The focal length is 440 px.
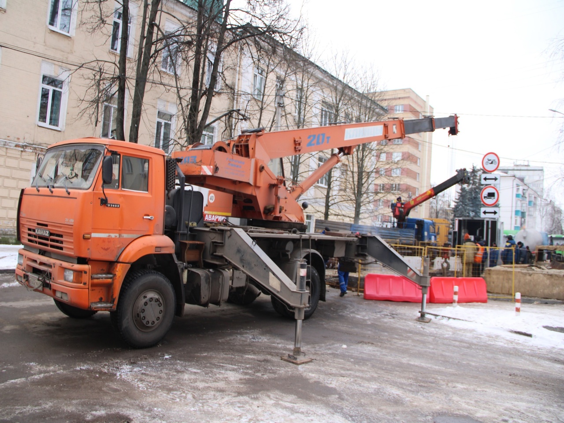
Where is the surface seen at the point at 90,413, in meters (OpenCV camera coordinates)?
(-1.77, 1.87, 4.09)

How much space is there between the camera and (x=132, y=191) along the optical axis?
6.20 m

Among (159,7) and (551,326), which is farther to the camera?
(159,7)

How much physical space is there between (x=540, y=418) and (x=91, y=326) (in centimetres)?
630

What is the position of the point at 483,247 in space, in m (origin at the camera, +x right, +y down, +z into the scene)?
(7.19, 1.30, 15.77)

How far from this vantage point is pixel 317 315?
376 inches

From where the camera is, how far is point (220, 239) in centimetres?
706

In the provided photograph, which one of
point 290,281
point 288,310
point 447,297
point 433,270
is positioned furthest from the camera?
point 433,270

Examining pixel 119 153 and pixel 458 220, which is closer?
pixel 119 153

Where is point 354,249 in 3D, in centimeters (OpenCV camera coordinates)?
(167, 88, 1022)

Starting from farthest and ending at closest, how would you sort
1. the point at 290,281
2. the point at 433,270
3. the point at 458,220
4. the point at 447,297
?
1. the point at 458,220
2. the point at 433,270
3. the point at 447,297
4. the point at 290,281

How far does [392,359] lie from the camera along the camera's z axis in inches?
258

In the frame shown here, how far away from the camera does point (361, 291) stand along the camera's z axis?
44.9 ft

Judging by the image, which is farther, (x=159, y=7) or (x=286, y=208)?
(x=159, y=7)

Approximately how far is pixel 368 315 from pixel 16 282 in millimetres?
8206

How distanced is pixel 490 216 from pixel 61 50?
51.5 ft

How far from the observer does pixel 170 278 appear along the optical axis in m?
6.69

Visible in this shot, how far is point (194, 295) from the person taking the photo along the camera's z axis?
690cm

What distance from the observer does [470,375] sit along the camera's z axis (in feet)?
19.9

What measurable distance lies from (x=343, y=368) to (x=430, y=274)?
12.7 metres

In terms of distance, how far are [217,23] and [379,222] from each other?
29.7 m

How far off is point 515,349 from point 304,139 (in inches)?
223

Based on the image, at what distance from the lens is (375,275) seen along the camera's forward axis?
12148 millimetres
